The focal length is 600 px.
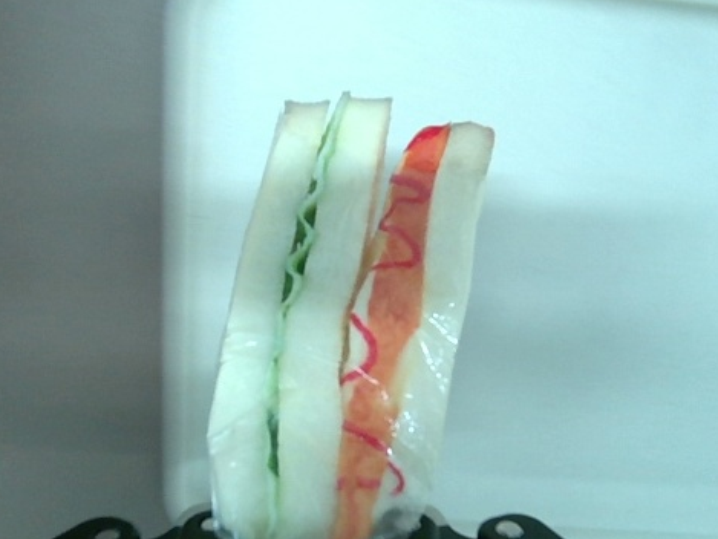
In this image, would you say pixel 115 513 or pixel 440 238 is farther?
pixel 115 513

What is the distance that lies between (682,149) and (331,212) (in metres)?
0.18

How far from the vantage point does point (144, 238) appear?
0.804ft

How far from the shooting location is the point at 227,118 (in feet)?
0.76

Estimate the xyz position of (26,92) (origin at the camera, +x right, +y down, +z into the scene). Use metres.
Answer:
(-0.127, -0.067, 0.228)

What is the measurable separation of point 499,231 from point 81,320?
0.18 m

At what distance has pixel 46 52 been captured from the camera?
0.22 m

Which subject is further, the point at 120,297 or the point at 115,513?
the point at 115,513

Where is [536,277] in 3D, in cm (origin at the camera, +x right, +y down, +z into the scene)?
(7.6, 0.4, 25.4)

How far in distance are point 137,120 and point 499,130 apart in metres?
0.14

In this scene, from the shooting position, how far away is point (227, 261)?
24.6cm

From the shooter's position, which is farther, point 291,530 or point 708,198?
point 708,198

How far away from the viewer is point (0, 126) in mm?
231

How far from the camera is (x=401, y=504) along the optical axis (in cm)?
10.5

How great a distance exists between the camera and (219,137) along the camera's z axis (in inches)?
9.16

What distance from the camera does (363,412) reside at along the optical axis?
0.358 ft

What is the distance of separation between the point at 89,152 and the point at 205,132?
1.86 inches
